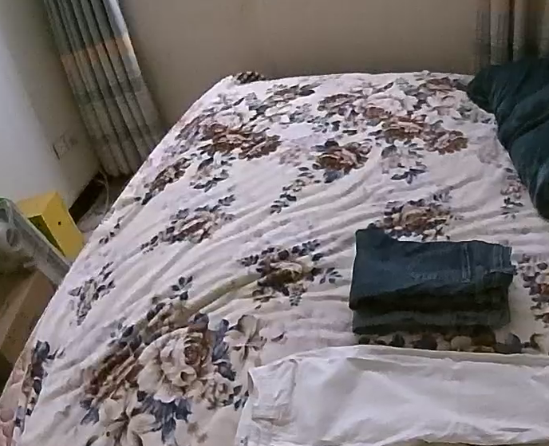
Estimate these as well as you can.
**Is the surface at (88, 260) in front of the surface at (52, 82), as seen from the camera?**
yes

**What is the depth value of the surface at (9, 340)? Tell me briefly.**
The camera sees the surface at (9, 340) at a depth of 1.77 meters.

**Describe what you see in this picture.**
A bed with a flowered sheet has folded dark clothing and a white garment lying on it, with curtains behind and a few boxes on the floor to the left.

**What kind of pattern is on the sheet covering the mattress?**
Large flowers with leaves

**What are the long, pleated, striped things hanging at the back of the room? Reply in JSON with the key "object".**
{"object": "curtains"}

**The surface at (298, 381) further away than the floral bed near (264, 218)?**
no

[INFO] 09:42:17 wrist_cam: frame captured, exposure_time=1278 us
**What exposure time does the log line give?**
The log line gives an exposure time of 1278 us.

